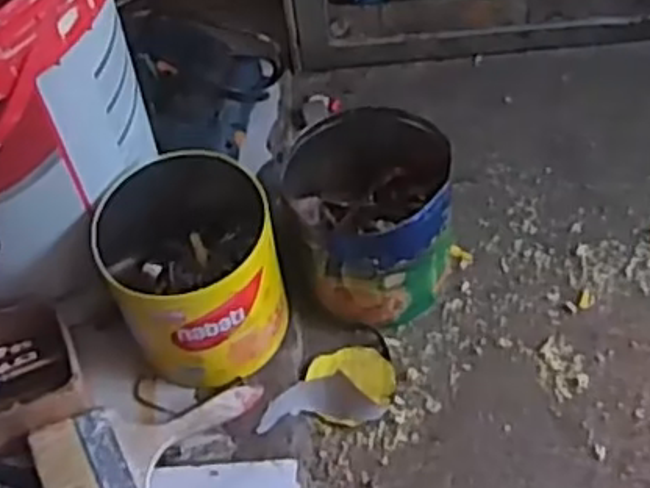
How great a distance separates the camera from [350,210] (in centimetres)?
84.3

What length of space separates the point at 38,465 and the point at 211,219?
0.896 ft

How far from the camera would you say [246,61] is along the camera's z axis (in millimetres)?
972

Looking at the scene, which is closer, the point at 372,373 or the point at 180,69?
the point at 372,373

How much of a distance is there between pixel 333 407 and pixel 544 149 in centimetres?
36.8

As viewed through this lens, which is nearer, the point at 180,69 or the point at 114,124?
the point at 114,124

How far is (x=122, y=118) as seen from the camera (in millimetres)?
765

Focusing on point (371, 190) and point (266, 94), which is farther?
point (266, 94)

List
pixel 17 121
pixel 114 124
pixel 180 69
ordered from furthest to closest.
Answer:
pixel 180 69 > pixel 114 124 > pixel 17 121

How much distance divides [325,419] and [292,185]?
0.223m

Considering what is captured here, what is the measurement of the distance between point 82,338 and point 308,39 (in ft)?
1.375

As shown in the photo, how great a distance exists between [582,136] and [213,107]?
395 mm

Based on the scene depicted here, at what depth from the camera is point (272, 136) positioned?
0.990 m

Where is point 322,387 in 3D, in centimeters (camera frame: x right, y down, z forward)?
(-0.2, 12.8, 82.1)

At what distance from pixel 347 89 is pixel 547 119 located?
225 millimetres

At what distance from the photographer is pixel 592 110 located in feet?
3.352

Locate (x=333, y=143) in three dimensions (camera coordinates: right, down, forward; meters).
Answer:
(0.008, -0.096, 0.868)

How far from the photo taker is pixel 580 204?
0.920m

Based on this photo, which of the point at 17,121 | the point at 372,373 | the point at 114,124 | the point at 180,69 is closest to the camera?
the point at 17,121

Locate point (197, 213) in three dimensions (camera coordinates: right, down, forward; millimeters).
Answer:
(-122, -29, 868)

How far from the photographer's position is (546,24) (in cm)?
102.8

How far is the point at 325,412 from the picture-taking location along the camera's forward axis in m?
0.812

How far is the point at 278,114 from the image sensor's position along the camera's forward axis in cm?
101.5
